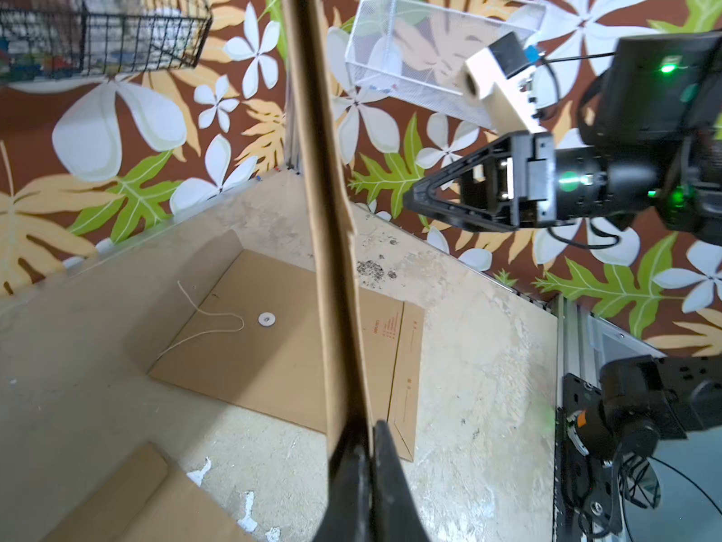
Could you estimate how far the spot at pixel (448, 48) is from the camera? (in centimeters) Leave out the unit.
53.4

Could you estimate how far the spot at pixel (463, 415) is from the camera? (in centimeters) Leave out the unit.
43.0

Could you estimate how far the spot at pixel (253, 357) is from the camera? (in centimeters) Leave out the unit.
42.4

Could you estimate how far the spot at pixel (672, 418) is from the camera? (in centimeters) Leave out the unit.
32.4

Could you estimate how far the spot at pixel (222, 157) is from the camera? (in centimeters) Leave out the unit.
64.7

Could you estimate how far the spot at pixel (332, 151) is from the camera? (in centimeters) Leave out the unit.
8.5

